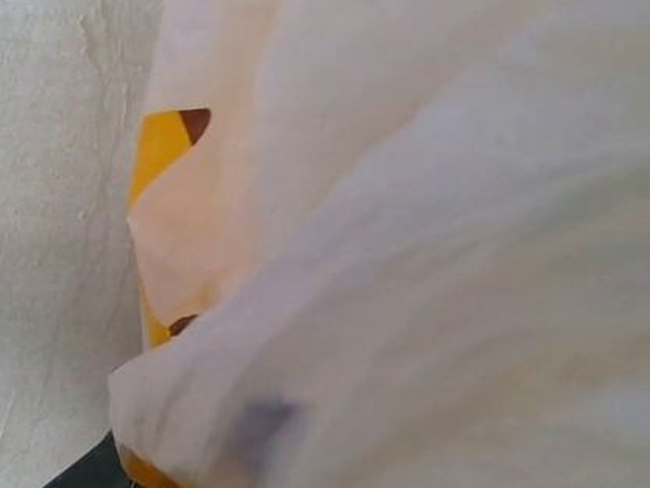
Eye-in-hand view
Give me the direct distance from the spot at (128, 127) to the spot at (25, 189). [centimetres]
3.2 cm

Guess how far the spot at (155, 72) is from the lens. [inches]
6.9 in

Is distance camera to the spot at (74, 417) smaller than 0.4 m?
yes

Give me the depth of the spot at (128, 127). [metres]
0.178 m

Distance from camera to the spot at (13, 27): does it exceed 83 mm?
yes

